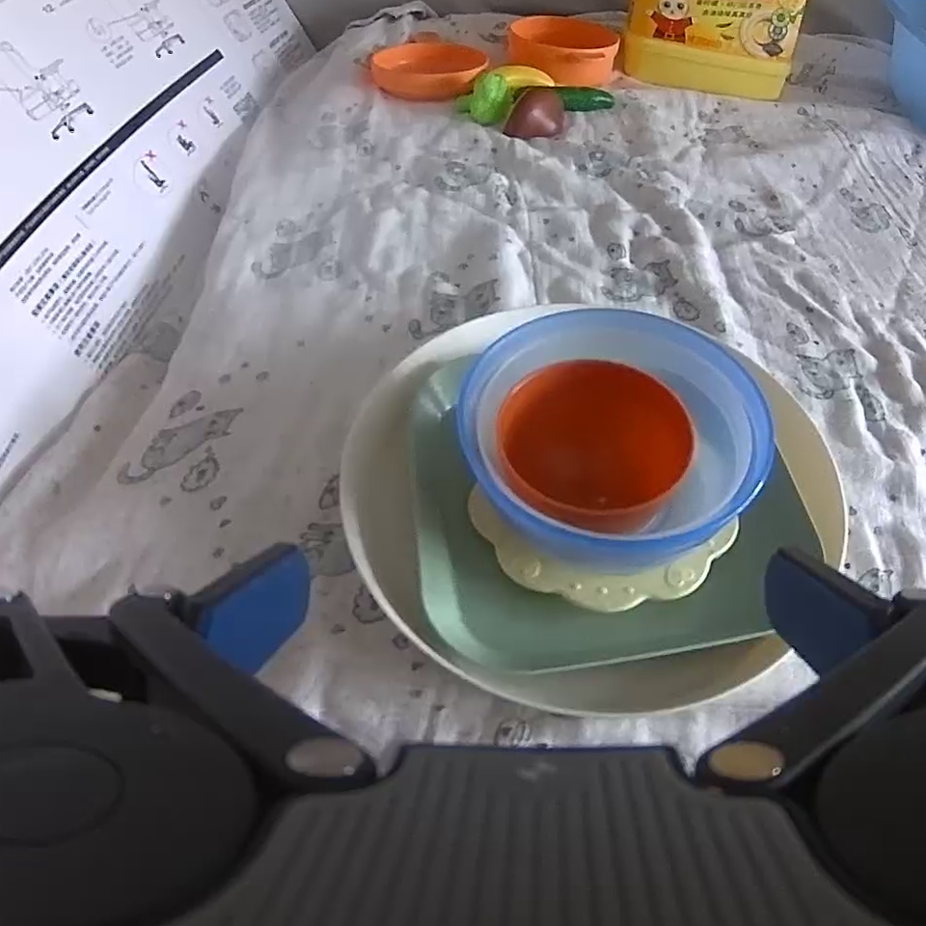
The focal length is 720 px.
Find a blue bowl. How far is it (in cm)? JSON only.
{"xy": [748, 422], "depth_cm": 23.7}
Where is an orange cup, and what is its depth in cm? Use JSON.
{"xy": [594, 443], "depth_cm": 24.5}
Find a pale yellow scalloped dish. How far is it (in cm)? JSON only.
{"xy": [605, 586], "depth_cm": 22.6}
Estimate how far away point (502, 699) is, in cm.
20.5
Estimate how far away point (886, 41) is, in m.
0.655
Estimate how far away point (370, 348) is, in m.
0.327
